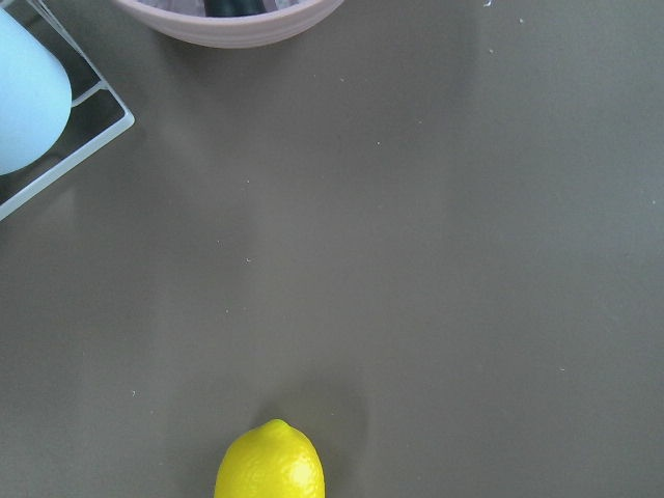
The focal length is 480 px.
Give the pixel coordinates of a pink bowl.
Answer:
[229,21]

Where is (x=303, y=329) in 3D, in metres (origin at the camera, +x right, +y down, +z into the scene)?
(-0.019, 0.052, 0.321)

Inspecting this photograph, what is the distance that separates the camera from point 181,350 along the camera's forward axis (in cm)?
31.3

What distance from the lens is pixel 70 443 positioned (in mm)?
305

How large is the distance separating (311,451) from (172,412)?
9.5 centimetres

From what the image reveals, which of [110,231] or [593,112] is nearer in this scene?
[110,231]

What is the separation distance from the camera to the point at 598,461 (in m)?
0.338

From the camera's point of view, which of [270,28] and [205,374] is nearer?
[270,28]

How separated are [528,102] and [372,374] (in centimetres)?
21.7

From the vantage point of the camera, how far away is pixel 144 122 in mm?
313

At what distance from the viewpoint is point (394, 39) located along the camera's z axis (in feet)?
1.079

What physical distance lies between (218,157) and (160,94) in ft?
0.179

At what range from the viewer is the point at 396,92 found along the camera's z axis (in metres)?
0.328

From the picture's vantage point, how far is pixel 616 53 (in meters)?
0.344

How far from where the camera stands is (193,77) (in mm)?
316

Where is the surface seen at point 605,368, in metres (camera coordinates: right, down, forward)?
(0.192, 0.083, 0.340)

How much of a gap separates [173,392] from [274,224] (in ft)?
0.416

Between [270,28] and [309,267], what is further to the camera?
[309,267]
